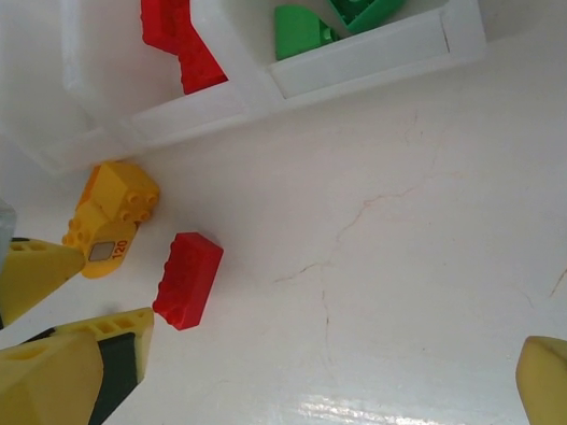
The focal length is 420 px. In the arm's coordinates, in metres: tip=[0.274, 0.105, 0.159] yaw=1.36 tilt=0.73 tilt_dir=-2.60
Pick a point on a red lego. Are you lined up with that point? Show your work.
Red lego: at (192, 266)
Going straight down, the gripper lands at: (455, 281)
Error right in the picture ≈ -0.172 m
Error up in the picture ≈ -0.001 m
Picture right, in the arm's axes = (cos(yaw), sin(yaw)) = (cos(1.36), sin(1.36)) = (0.209, 0.978)
Picture up, in the arm's axes = (-sin(yaw), cos(yaw)) = (-0.978, 0.209)
Move = error right × picture right + error up × picture up = -0.172 × (0.209, 0.978) + (-0.001) × (-0.978, 0.209) = (-0.035, -0.168) m
Target = tip + move = (0.274, 0.105) + (-0.035, -0.168) = (0.239, -0.063) m
Distance to move = √((-0.035)² + (-0.168)²) = 0.172 m
Lined up (within 0.02 m)? 0.172 ≥ 0.02, so no
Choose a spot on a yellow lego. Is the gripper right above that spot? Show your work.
Yellow lego: at (103, 239)
Going straight down, the gripper lands at: (455, 281)
Error right in the picture ≈ -0.261 m
Error up in the picture ≈ 0.016 m
Picture right, in the arm's axes = (cos(yaw), sin(yaw)) = (cos(1.36), sin(1.36)) = (0.209, 0.978)
Picture up, in the arm's axes = (-sin(yaw), cos(yaw)) = (-0.978, 0.209)
Move = error right × picture right + error up × picture up = -0.261 × (0.209, 0.978) + 0.016 × (-0.978, 0.209) = (-0.070, -0.252) m
Target = tip + move = (0.274, 0.105) + (-0.070, -0.252) = (0.204, -0.147) m
Distance to move = √((-0.070)² + (-0.252)²) = 0.262 m
Lined up (within 0.02 m)? 0.262 ≥ 0.02, so no
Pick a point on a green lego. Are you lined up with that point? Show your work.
Green lego: at (301, 32)
Going straight down, the gripper lands at: (455, 281)
Error right in the picture ≈ -0.070 m
Error up in the picture ≈ 0.133 m
Picture right, in the arm's axes = (cos(yaw), sin(yaw)) = (cos(1.36), sin(1.36)) = (0.209, 0.978)
Picture up, in the arm's axes = (-sin(yaw), cos(yaw)) = (-0.978, 0.209)
Move = error right × picture right + error up × picture up = -0.070 × (0.209, 0.978) + 0.133 × (-0.978, 0.209) = (-0.145, -0.041) m
Target = tip + move = (0.274, 0.105) + (-0.145, -0.041) = (0.129, 0.064) m
Distance to move = √((-0.145)² + (-0.041)²) = 0.151 m
Lined up (within 0.02 m)? 0.151 ≥ 0.02, so no
